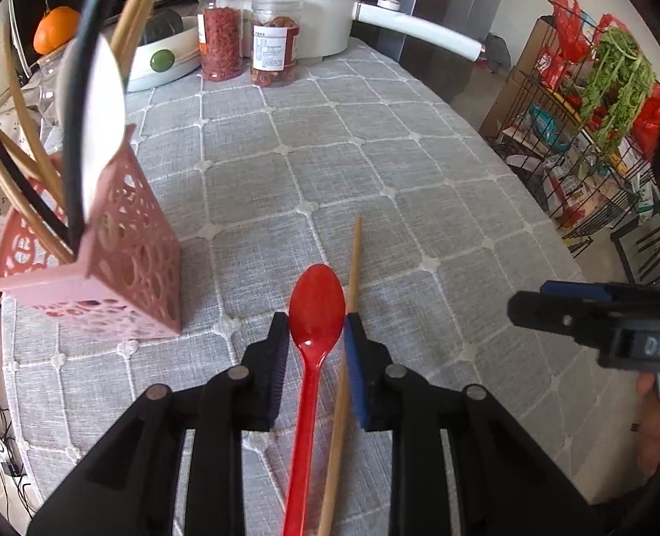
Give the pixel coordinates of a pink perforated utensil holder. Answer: 108,263
